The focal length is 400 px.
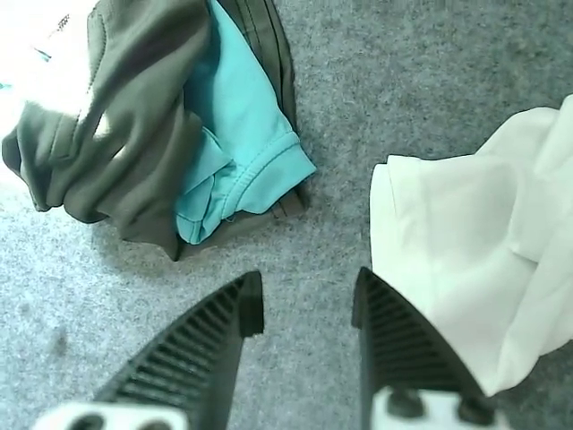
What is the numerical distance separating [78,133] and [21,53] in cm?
16.4

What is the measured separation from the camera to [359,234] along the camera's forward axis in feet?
0.860

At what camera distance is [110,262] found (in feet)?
0.918

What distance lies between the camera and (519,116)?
0.240m

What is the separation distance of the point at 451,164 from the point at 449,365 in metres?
0.172

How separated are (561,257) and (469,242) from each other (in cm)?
4.6

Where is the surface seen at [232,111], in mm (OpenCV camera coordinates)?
(-32, -63, 243)

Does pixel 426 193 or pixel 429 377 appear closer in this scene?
pixel 429 377

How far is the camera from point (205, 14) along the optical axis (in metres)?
0.231

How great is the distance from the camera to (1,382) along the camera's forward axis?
11.19 inches

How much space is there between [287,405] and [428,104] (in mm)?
214

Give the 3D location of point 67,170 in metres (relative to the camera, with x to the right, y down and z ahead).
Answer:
(-0.107, -0.022, 0.199)

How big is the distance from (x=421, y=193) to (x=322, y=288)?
8.6 centimetres

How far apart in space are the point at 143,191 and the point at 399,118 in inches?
6.46

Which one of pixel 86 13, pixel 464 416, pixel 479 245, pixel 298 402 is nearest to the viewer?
pixel 464 416

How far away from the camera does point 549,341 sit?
8.81 inches

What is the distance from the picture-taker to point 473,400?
0.251ft

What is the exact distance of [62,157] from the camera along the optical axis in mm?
191

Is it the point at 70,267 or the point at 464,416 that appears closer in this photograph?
the point at 464,416

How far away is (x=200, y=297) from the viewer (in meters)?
0.273

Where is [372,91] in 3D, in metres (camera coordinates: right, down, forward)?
(0.057, -0.081, 0.263)

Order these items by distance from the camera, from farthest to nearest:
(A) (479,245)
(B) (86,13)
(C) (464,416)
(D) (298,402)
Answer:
1. (D) (298,402)
2. (A) (479,245)
3. (B) (86,13)
4. (C) (464,416)
